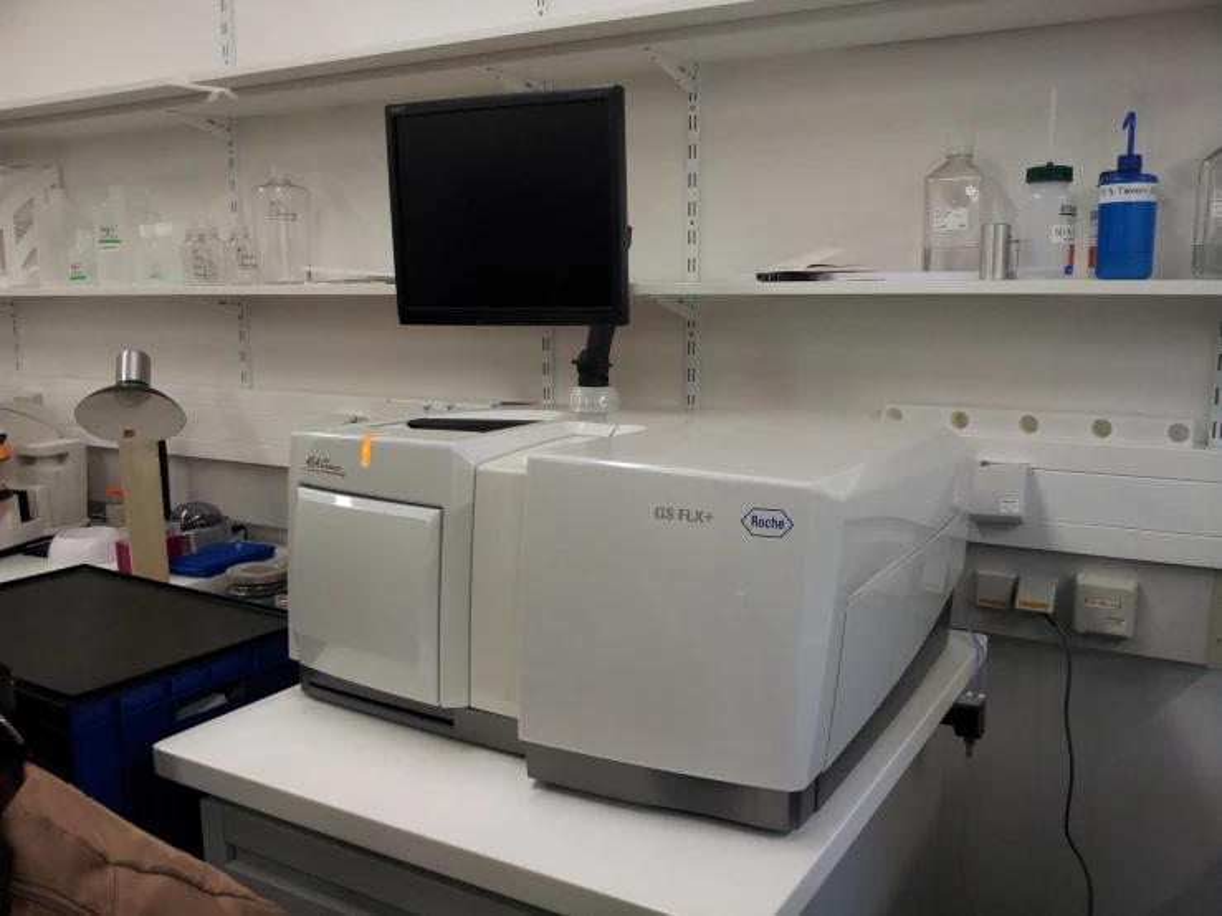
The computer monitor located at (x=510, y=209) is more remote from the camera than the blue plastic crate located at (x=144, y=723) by 1.0 ft.
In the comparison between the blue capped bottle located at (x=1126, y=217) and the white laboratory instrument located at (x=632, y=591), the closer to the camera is the white laboratory instrument.
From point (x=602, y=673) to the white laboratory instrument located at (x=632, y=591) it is 0.4 ft.
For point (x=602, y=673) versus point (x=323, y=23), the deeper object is point (x=323, y=23).
